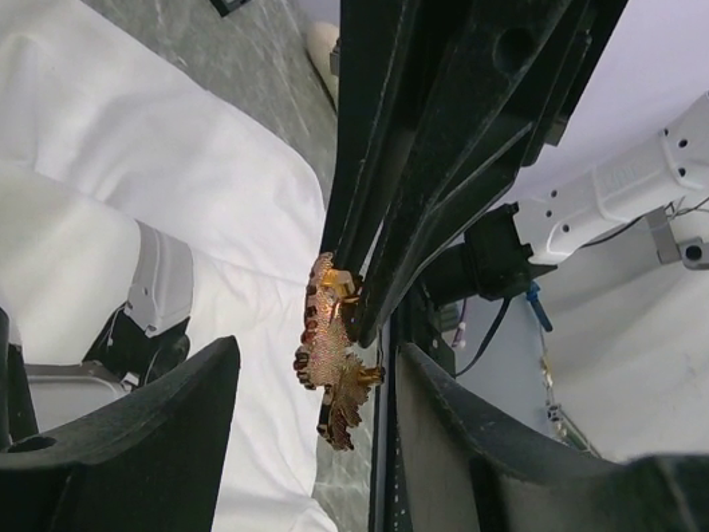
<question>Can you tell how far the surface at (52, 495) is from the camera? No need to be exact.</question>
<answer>approx. 53 mm</answer>
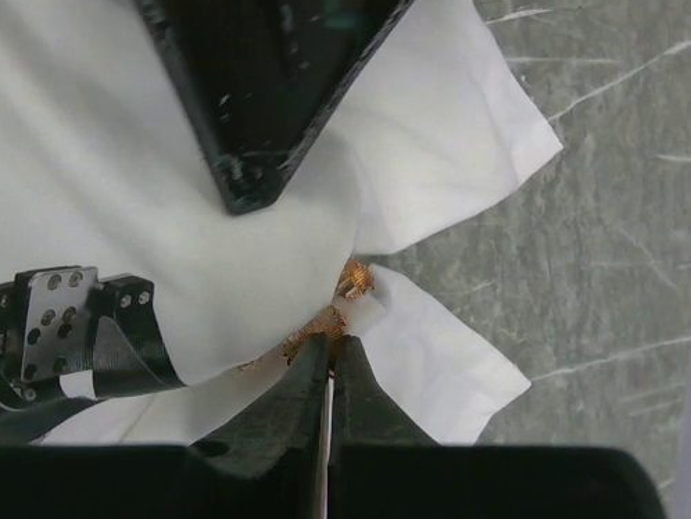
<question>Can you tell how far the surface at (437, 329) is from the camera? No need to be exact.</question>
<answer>approx. 303 mm</answer>
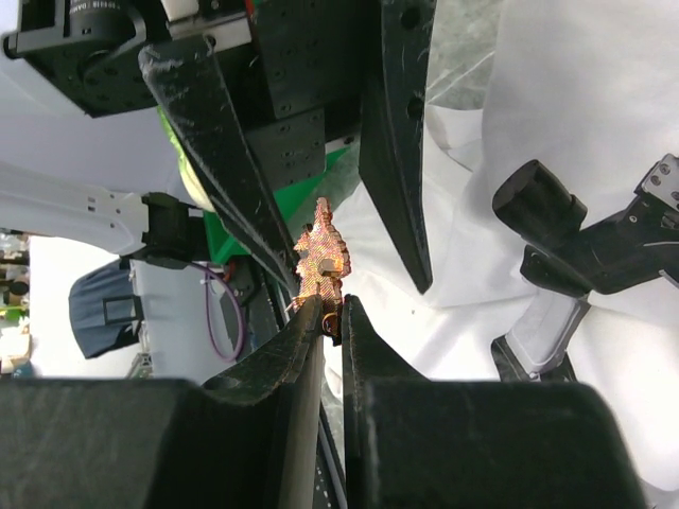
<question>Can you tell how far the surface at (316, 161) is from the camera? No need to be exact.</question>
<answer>approx. 208 mm</answer>
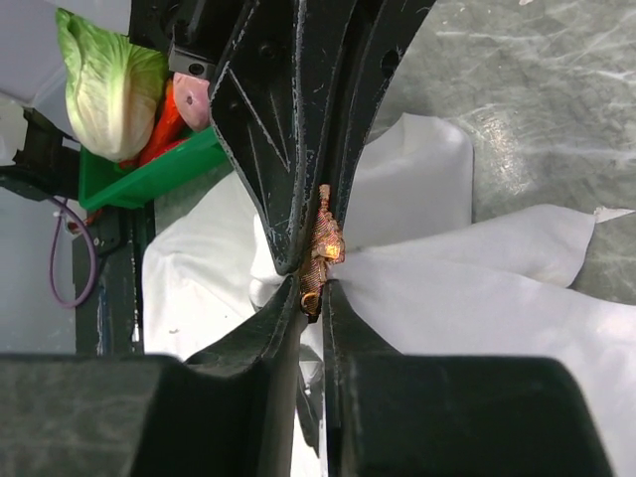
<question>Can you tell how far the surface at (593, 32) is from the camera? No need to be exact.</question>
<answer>approx. 268 mm</answer>
